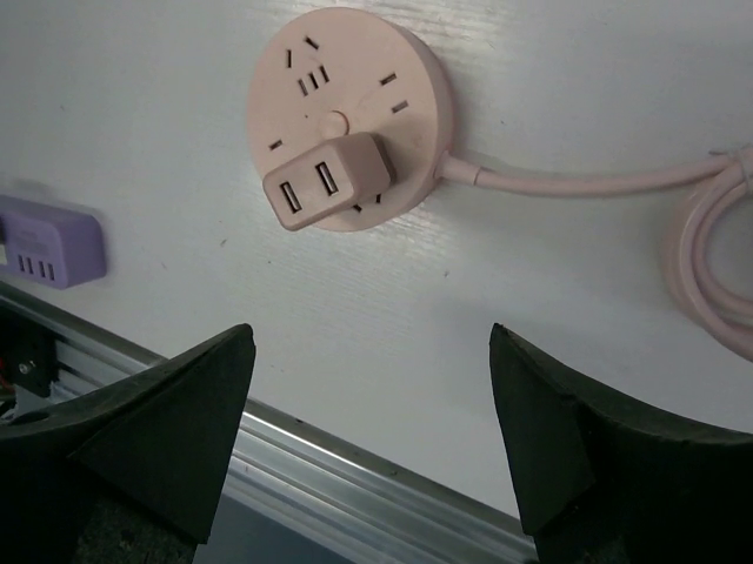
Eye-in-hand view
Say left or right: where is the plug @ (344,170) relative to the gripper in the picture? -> left
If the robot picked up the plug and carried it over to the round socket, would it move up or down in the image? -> up
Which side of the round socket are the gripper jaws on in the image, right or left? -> right
